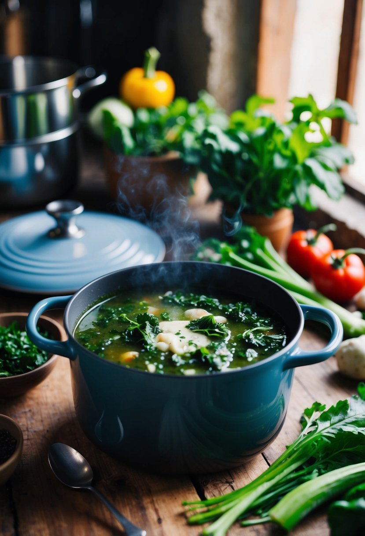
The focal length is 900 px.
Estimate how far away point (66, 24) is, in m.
1.693
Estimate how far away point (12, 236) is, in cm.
119.8
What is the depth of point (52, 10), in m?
1.675
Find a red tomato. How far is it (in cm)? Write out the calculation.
Location: (308, 248)
Endpoints: (292, 267), (332, 223)
Span in pixels = sqrt((332 - 292)^2 + (267 - 223)^2) = 59 px
Physical span ≈ 8.1 cm
Depth = focal length * physical span / span in pixels = 900 * 8.1 / 59 = 123.6 cm
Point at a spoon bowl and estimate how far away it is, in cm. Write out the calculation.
Location: (70, 466)
Endpoints: (51, 445), (89, 485)
Span in pixels = sqrt((89 - 51)^2 + (485 - 445)^2) = 55 px
Physical span ≈ 5.3 cm
Depth = focal length * physical span / span in pixels = 900 * 5.3 / 55 = 86.7 cm
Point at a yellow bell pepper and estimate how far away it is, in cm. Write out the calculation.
Location: (147, 84)
Endpoints: (133, 108), (160, 54)
Span in pixels = sqrt((160 - 133)^2 + (108 - 54)^2) = 60 px
Physical span ≈ 9.5 cm
Depth = focal length * physical span / span in pixels = 900 * 9.5 / 60 = 142.5 cm
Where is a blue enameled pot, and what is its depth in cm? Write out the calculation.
Location: (185, 401)
Endpoints: (74, 384), (337, 347)
Span in pixels = sqrt((337 - 74)^2 + (384 - 347)^2) = 266 px
Physical span ≈ 24.6 cm
Depth = focal length * physical span / span in pixels = 900 * 24.6 / 266 = 83.2 cm
